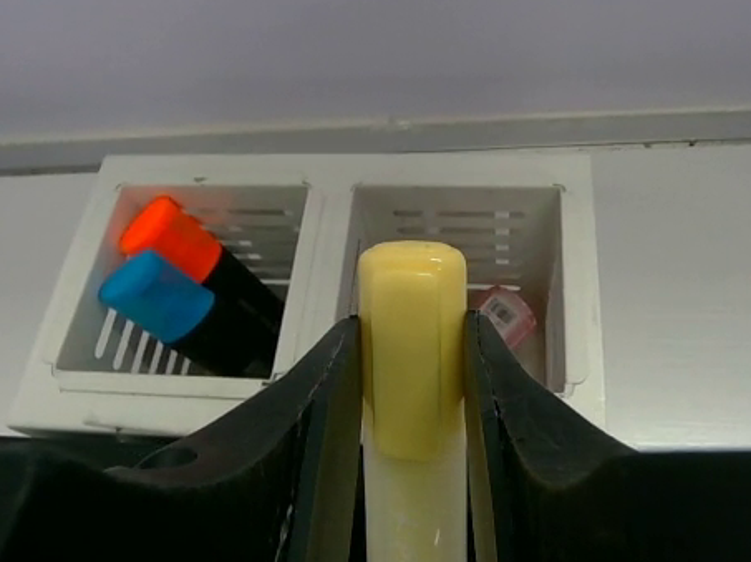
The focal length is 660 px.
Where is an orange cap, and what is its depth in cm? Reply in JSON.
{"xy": [163, 227], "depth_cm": 24.2}
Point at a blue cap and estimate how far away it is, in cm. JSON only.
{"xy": [148, 289], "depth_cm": 23.2}
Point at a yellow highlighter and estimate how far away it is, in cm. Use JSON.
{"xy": [413, 281], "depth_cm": 13.5}
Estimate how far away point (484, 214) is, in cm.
24.7
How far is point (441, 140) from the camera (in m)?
0.419
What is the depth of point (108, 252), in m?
0.238
